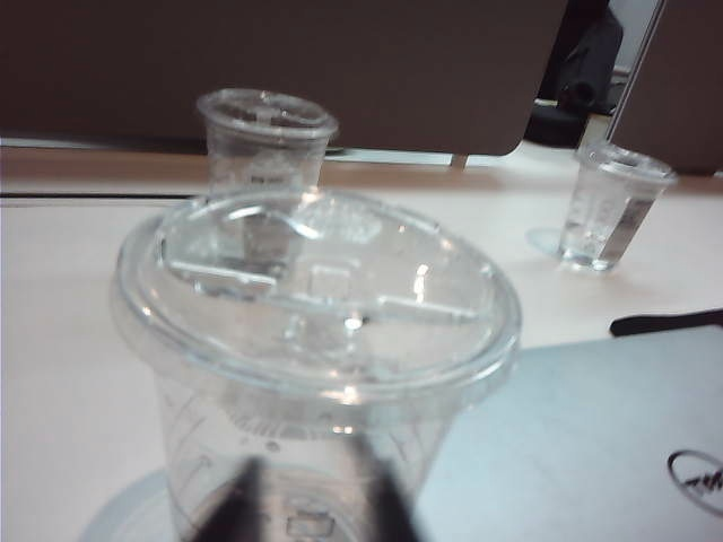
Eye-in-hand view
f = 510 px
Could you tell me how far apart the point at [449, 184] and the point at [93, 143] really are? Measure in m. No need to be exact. Straight line: 0.45m.
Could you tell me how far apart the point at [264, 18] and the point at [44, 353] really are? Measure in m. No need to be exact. Straight line: 0.43m.
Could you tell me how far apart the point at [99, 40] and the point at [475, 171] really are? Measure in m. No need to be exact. Straight line: 0.53m.
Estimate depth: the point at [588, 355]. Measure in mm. 348mm.
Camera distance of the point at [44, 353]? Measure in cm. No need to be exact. That's 29cm.
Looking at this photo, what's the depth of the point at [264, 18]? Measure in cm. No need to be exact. Roughly 57cm from the viewpoint.
